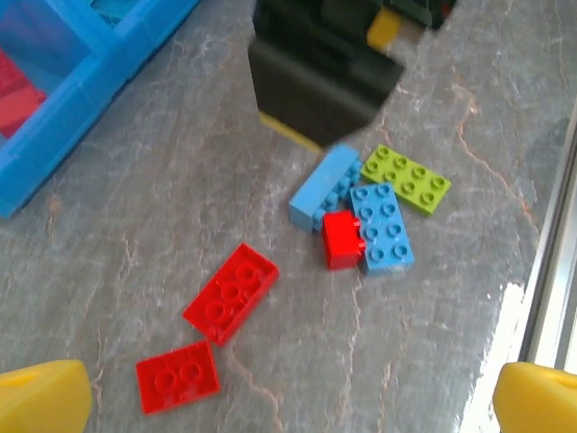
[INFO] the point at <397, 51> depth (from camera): 15.2 in
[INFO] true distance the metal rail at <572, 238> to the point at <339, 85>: 9.3 in
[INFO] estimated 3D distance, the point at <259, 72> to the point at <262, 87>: 0.3 in
